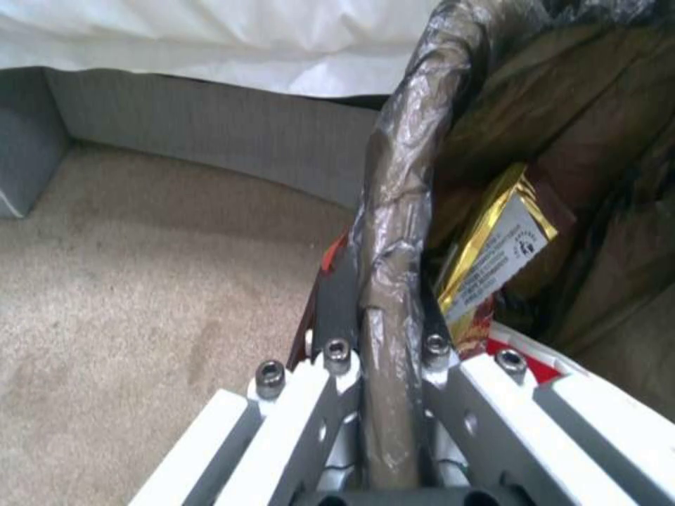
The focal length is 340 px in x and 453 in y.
distance camera the gold-and-white snack wrapper at pixel (496, 246)
Answer in centimetres.
20.9 cm
Give the depth of pixel (230, 247) relative to the camera. Answer in centimetres.
53.2 cm
What's the distance from my viewpoint to pixel (31, 60)? Answer in centimetres.
38.7 cm
Check whether pixel (285, 269) lies at a greater depth than pixel (282, 31).
Yes
Would pixel (109, 123) be more than 20 cm from the camera in this shot?
Yes
depth of pixel (282, 250)
Answer in centimetres.
54.6 cm
